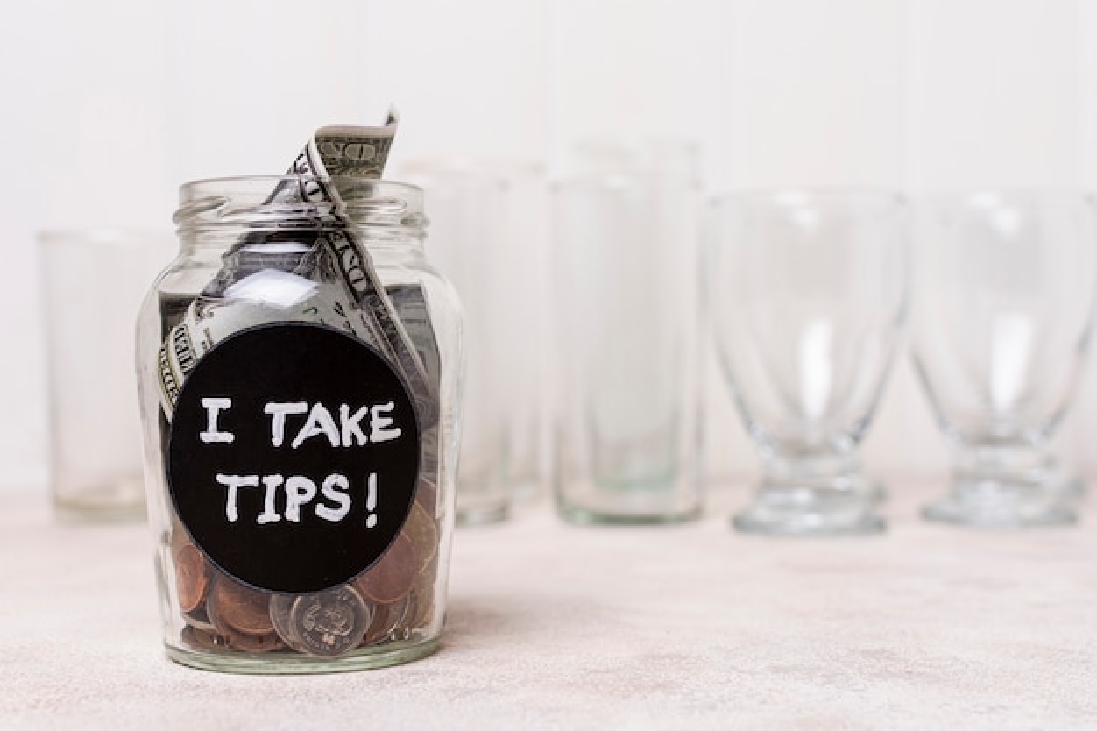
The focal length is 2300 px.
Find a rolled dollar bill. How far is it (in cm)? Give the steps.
Location: (297, 269)
Edge pixels: (170, 416), (395, 118)
Size in pixels = sqrt((395 - 170)**2 + (416 - 118)**2) = 373 px
True size ~ 10.7 cm
Distance from the camera = focal length * true size / size in pixels = 2300 * 10.7 / 373 = 66.0 cm
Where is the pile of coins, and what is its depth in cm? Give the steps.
Location: (312, 612)
Edge pixels: (183, 619), (435, 577)
Size in pixels = sqrt((435 - 183)**2 + (619 - 577)**2) = 255 px
True size ~ 7.4 cm
Distance from the camera = focal length * true size / size in pixels = 2300 * 7.4 / 255 = 66.7 cm
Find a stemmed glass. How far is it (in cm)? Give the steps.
Location: (808, 344)
Edge pixels: (805, 190), (808, 533)
Size in pixels = sqrt((808 - 805)**2 + (533 - 190)**2) = 343 px
True size ~ 13.8 cm
Distance from the camera = focal length * true size / size in pixels = 2300 * 13.8 / 343 = 92.5 cm
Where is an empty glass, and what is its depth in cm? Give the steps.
Location: (626, 347)
Edge pixels: (626, 172), (626, 523)
Size in pixels = 523 - 172 = 351 px
True size ~ 14.8 cm
Distance from the camera = focal length * true size / size in pixels = 2300 * 14.8 / 351 = 97.0 cm
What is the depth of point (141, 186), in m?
1.074
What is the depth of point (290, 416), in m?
0.655
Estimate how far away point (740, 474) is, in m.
1.140
